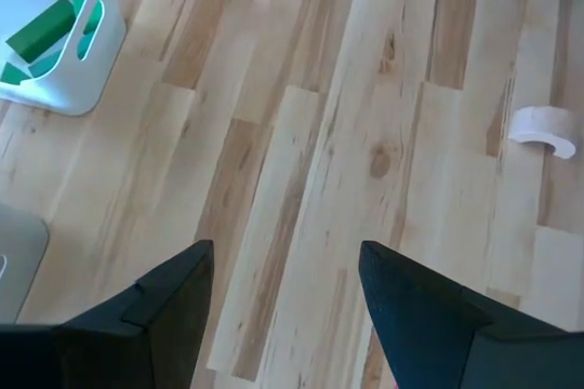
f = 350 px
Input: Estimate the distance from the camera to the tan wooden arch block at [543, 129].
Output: Relative to the camera, the tan wooden arch block at [543, 129] sits at a depth of 32.1 cm.
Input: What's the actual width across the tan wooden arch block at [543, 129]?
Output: The tan wooden arch block at [543, 129] is approximately 3.5 cm in width.
